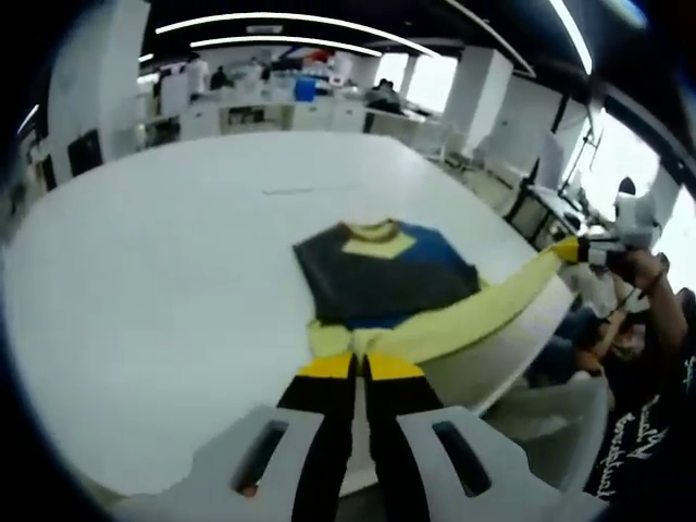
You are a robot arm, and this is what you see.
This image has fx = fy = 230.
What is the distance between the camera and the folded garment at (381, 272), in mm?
381 mm.
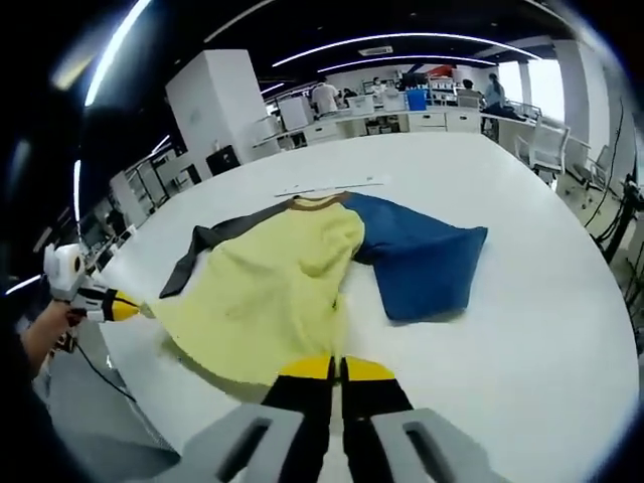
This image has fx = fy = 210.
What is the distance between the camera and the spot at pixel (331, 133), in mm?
2038 mm.
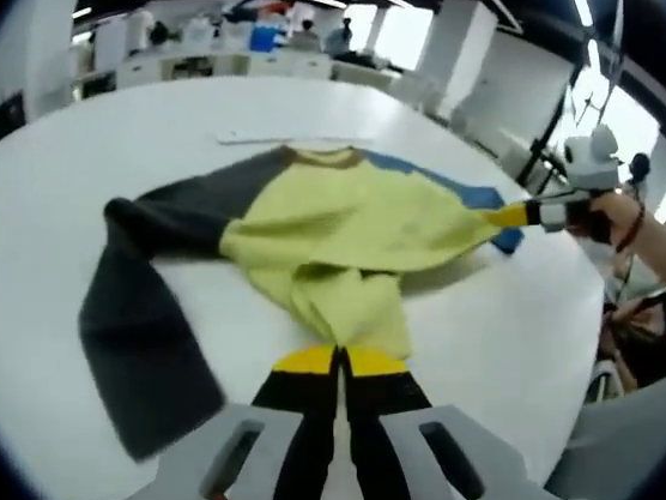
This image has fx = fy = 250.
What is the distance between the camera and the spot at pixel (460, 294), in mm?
232 mm.
